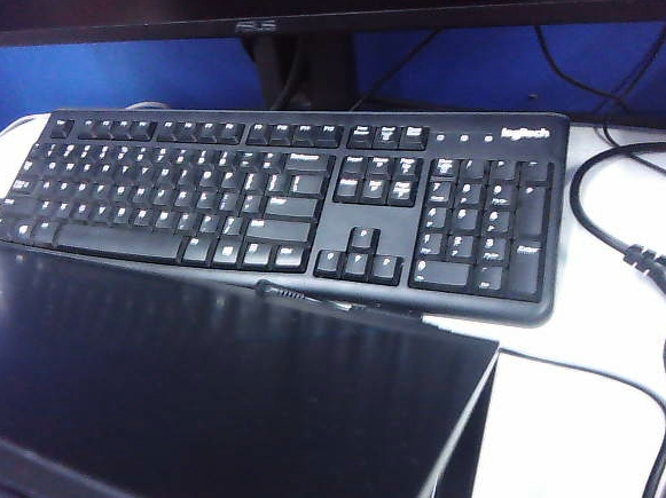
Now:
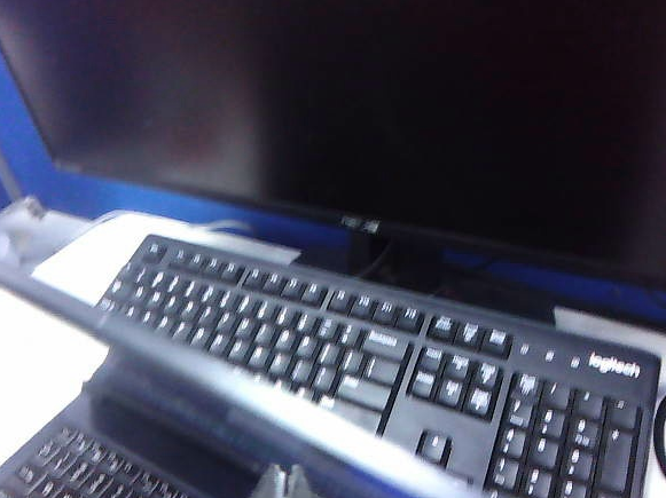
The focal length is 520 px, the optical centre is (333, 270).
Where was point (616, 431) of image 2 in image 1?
[529, 186]
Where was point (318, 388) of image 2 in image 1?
[246, 213]
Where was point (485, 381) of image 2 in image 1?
[405, 173]
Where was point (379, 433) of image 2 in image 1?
[311, 239]
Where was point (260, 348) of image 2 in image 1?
[184, 190]
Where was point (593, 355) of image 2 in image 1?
[504, 130]
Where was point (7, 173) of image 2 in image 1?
out of view
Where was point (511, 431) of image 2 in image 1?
[433, 208]
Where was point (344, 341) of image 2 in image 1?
[267, 167]
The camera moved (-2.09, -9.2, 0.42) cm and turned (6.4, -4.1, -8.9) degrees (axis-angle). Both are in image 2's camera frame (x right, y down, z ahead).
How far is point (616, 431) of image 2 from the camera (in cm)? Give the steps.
Match in image 1: (529, 186)
Lens distortion: small
Without the rotation = (529, 186) rotated by (-6.4, 4.1, 8.9) degrees = (577, 278)
Parallax in y = 278 - 431 = -153 px
Pixels from centre = 278 - 270 = 8 px
Depth = (focal length * move down - pixels from centre * move ahead) / parallax = (520 * (-9.2) - 8 * 0.42) / (-153) = (-4784 - 3.36) / (-153) = -4787.36 / (-153) = 31.3 cm
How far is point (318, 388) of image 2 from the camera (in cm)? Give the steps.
Match in image 1: (246, 213)
Lens distortion: small
Without the rotation = (246, 213) rotated by (-6.4, 4.1, 8.9) degrees = (289, 262)
Parallax in y = 262 - 388 = -126 px
Pixels from centre = 262 - 270 = -8 px
Depth = (focal length * move down - pixels from centre * move ahead) / parallax = (520 * (-9.2) - (-8) * 0.42) / (-126) = (-4784 - (-3.36)) / (-126) = -4780.64 / (-126) = 37.9 cm
